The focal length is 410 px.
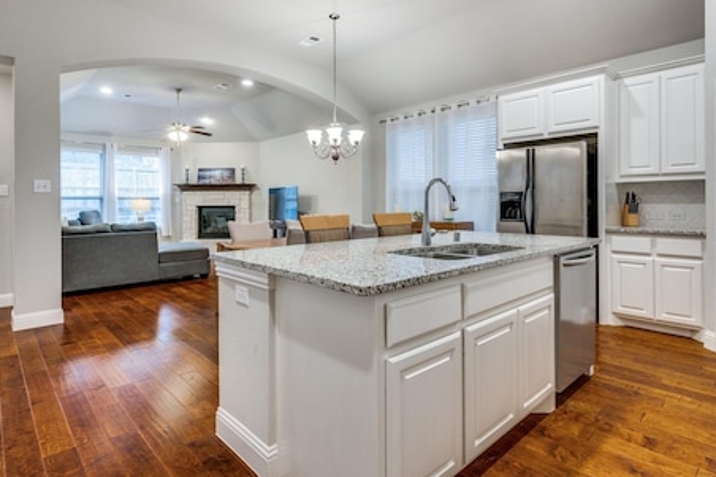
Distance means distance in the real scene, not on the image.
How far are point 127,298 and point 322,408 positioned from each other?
4297mm

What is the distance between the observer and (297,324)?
5.42 ft

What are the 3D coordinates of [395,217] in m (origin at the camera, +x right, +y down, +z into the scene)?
(0.32, -0.19, 3.45)

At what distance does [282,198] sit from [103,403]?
21.2ft

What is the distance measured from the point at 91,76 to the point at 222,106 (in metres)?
2.70

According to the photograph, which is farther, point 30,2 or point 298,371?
point 30,2

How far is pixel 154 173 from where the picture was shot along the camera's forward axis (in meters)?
9.48

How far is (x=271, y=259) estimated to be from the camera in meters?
1.86

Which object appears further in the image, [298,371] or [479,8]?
[479,8]

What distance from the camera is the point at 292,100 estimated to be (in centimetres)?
750

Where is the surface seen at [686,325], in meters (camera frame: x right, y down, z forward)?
(2.72, 0.71, 3.37)

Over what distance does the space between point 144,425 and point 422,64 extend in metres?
4.71

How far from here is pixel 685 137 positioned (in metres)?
3.44

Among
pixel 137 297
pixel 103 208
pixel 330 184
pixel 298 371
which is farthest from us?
pixel 103 208

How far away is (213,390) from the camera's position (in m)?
2.64

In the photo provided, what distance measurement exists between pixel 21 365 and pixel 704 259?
17.0 feet

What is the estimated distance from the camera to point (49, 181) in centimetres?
387

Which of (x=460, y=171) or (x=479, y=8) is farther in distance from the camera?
(x=460, y=171)

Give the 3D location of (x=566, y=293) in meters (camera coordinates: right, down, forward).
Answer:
(1.20, 0.31, 2.36)

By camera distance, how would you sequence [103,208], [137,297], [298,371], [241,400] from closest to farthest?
[298,371], [241,400], [137,297], [103,208]

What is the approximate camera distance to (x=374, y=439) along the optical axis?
1.37m

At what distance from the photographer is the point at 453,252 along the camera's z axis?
2371 millimetres

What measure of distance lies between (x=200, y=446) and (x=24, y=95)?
138 inches
